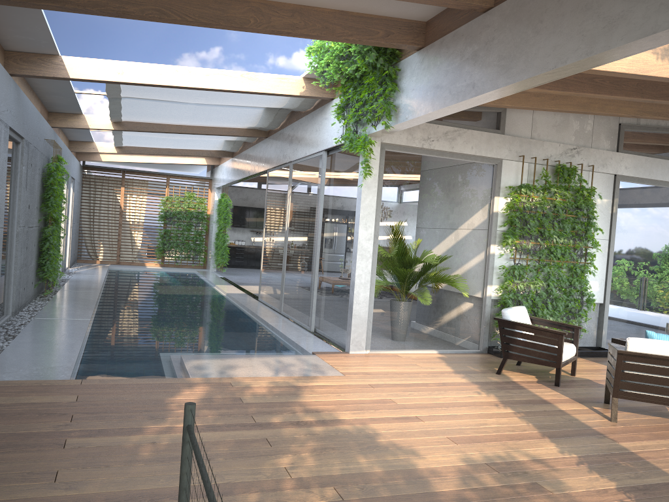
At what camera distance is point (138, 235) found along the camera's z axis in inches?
775

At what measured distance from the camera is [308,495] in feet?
10.6

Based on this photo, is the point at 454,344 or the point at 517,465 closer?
the point at 517,465

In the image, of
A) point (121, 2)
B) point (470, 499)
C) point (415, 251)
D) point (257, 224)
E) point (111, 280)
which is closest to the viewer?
point (470, 499)

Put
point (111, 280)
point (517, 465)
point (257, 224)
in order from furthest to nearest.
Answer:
point (257, 224), point (111, 280), point (517, 465)

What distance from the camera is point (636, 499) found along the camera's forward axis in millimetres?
3498

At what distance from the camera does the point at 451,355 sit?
24.9 feet

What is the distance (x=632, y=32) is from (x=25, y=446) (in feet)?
14.6

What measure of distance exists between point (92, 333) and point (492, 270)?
5.46 metres

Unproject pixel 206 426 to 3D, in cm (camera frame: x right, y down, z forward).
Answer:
(-93, 128, 421)

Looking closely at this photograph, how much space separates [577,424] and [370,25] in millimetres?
4127

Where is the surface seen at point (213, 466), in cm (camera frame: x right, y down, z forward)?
(-73, 131, 352)

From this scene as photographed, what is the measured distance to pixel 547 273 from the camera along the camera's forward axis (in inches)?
317

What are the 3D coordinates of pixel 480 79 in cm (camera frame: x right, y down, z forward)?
(122, -143, 484)

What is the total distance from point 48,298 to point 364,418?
7.62 metres

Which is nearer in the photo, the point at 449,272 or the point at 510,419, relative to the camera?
the point at 510,419

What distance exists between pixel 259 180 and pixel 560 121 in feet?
47.3

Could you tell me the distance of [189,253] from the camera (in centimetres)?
1955

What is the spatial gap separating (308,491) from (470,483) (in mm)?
1017

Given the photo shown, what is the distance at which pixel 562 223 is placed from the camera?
8063 mm

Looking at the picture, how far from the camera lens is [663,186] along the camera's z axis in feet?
29.2

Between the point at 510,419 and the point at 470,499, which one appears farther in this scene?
the point at 510,419

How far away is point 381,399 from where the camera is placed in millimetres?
5275
